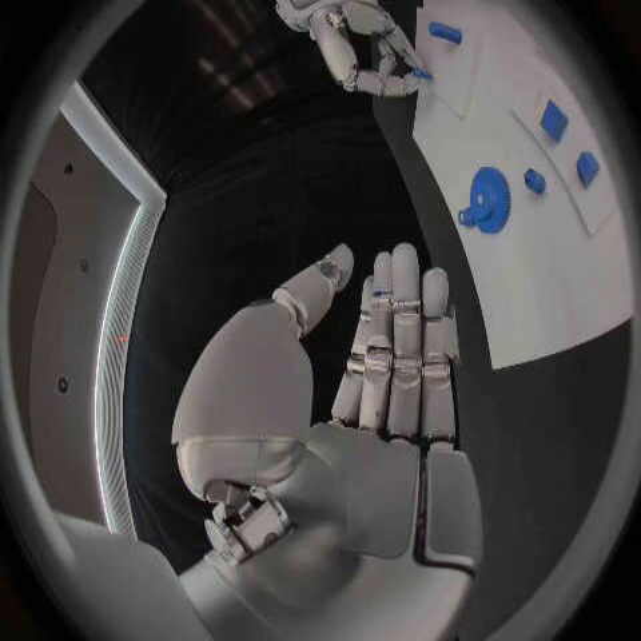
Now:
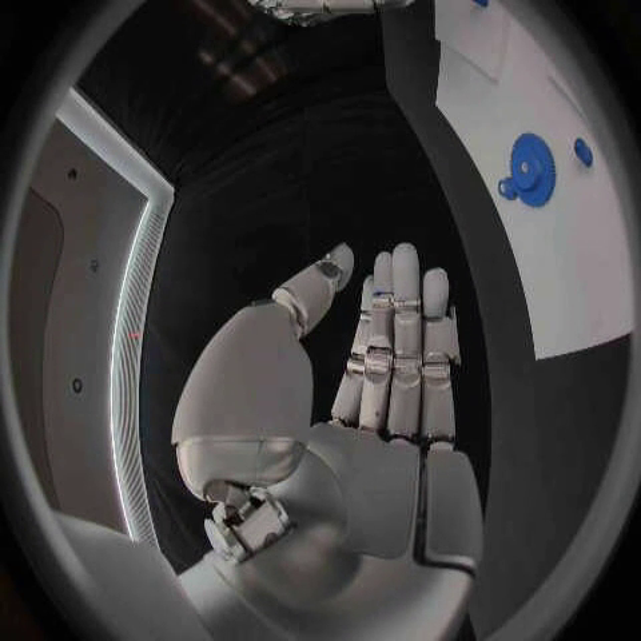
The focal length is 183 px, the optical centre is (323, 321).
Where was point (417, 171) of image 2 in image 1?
[399, 193]
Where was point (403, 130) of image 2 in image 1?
[388, 152]
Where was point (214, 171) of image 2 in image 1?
[206, 181]
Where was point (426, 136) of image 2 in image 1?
[404, 164]
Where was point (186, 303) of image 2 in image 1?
[174, 310]
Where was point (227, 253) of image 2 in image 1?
[217, 263]
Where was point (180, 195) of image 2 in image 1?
[172, 203]
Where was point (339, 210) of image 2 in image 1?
[324, 228]
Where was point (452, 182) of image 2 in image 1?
[423, 207]
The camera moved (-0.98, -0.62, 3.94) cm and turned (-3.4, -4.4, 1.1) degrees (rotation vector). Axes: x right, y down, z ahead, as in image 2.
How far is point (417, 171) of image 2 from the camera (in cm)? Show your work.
Same point in image 1: (399, 193)
Lens distortion: too large to triangulate
Depth ≈ 59.1 cm
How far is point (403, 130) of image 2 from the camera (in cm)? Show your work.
Same point in image 1: (388, 152)
Lens distortion: too large to triangulate
Depth ≈ 63.6 cm
